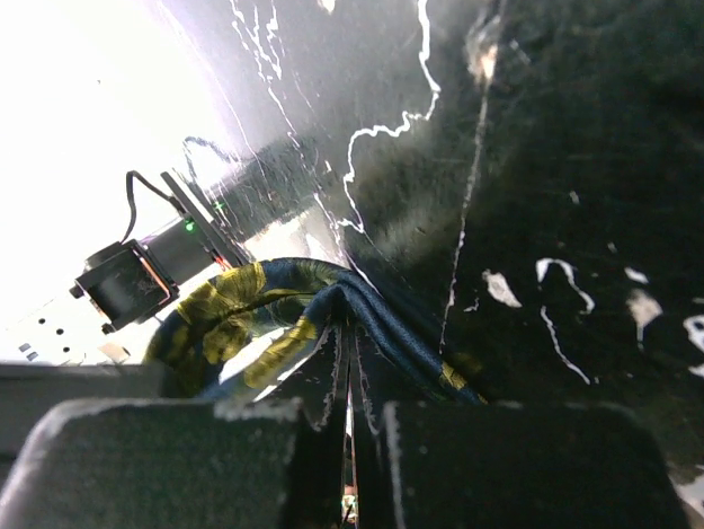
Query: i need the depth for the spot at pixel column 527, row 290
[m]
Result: approximately 0.062 meters
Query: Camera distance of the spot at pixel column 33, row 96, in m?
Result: approximately 0.568 meters
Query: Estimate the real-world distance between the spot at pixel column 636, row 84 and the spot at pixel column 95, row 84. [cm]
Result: approximately 71.9 centimeters
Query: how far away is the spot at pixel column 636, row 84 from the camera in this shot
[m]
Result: approximately 0.033 meters
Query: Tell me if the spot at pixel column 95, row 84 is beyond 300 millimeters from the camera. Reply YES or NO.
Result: YES
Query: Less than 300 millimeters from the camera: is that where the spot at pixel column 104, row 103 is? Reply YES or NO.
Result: NO
